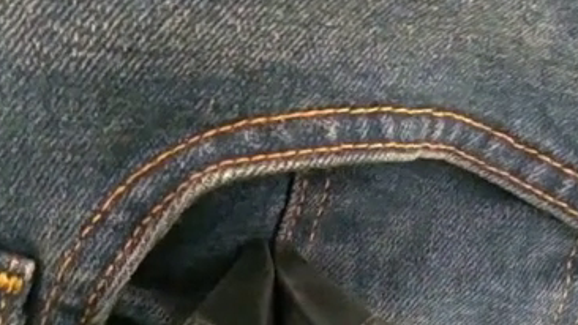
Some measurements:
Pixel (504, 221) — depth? 13.9 centimetres
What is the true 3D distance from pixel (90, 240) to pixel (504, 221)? 10.3 centimetres
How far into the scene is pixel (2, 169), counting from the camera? 8.8 centimetres
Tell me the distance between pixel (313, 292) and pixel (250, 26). 5.3 centimetres
